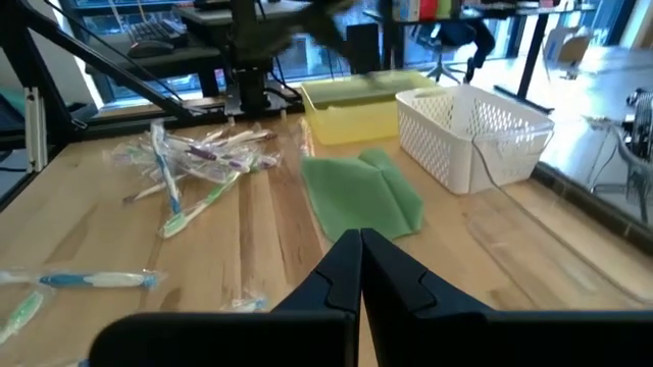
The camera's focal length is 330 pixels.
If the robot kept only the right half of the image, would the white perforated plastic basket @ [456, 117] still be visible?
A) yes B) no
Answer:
A
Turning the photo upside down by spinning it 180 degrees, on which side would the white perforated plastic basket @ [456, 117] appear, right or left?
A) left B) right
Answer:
A
